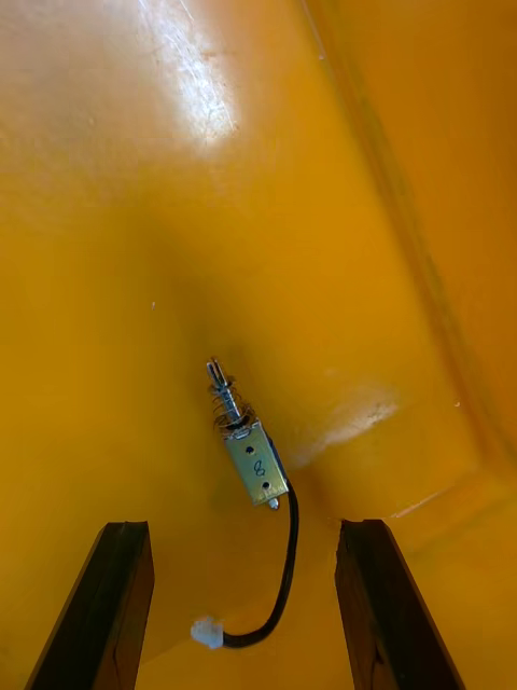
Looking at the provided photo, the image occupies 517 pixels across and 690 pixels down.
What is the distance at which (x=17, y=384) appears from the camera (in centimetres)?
13.3

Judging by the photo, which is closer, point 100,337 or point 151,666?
point 100,337

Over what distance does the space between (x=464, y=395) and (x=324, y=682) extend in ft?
0.375

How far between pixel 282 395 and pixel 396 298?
0.053 meters

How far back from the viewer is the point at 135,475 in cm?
15.1

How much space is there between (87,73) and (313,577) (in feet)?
0.645

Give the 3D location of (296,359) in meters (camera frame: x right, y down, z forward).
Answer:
(0.017, 0.009, 0.148)

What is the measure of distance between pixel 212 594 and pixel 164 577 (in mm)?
23

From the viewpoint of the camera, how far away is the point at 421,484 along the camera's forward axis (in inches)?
6.95

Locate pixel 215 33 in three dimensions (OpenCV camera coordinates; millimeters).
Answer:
(-9, -82, 114)

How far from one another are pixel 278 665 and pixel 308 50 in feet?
0.679

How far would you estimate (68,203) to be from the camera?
120 mm

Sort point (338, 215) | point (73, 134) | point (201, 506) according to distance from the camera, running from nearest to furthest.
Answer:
point (73, 134) → point (338, 215) → point (201, 506)

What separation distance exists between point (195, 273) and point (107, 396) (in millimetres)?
50

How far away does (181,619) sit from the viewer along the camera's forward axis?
175mm

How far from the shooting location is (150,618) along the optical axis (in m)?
0.172

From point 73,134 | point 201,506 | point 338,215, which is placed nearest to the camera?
point 73,134

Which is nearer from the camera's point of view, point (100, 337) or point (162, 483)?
point (100, 337)

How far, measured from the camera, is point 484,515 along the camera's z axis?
17.0 cm

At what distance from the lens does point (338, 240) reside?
13.8 centimetres

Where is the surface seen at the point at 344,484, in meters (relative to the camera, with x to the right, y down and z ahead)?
(0.038, 0.060, 0.169)

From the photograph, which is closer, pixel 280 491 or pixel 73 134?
pixel 73 134

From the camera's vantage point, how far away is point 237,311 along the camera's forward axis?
13.9cm
